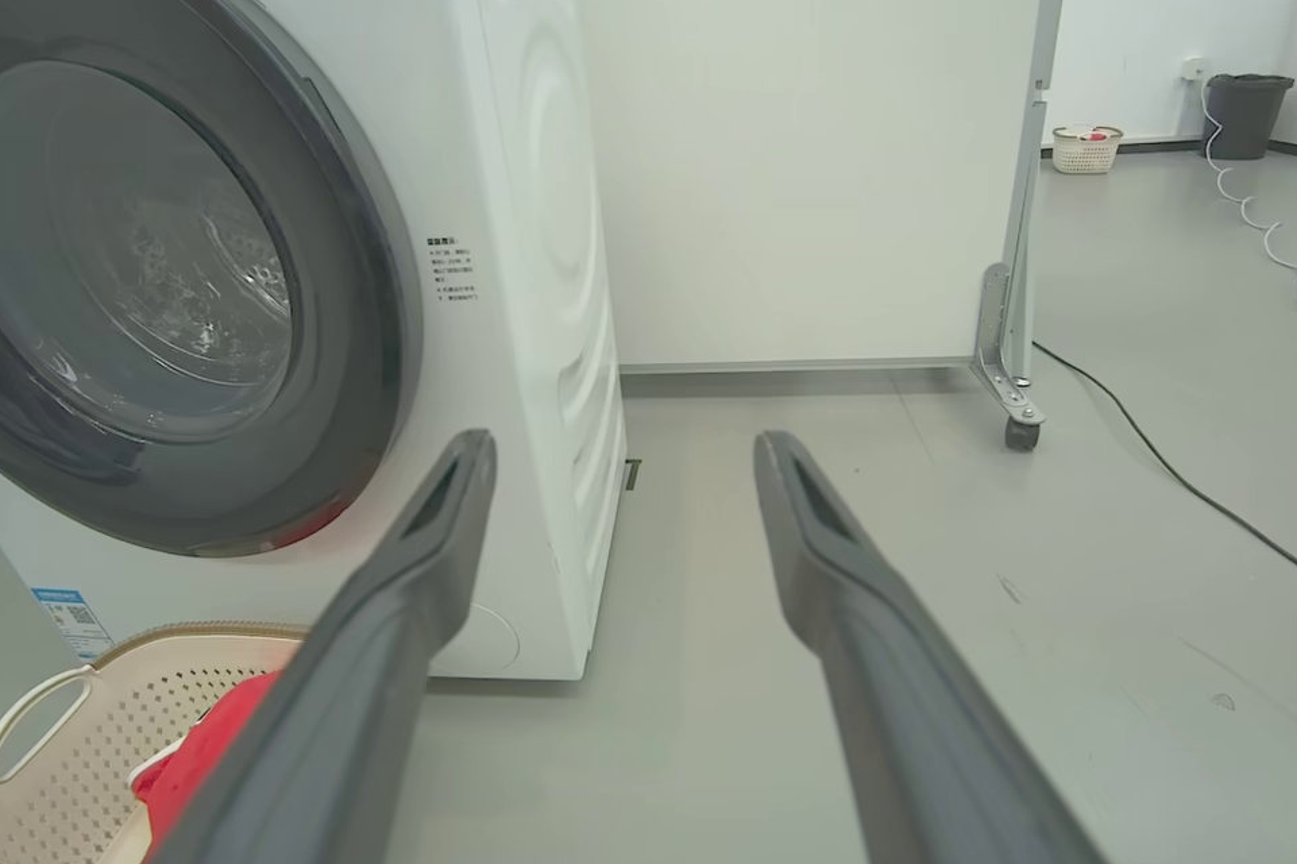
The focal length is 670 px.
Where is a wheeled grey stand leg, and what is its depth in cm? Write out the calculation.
Position in the image: (1004, 385)
Endpoints: (982, 283), (1021, 450)
Span in pixels = sqrt((1021 - 982)^2 + (450 - 283)^2) = 171 px
Real span ≈ 23.8 cm
Distance = focal length * real span / span in pixels = 670 * 23.8 / 171 = 93.3 cm
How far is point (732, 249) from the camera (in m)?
0.970
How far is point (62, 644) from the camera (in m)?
0.766
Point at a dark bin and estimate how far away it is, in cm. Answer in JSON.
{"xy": [1243, 97], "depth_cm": 195.3}
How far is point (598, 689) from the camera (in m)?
0.625
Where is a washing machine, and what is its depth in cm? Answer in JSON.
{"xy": [182, 142], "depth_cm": 42.5}
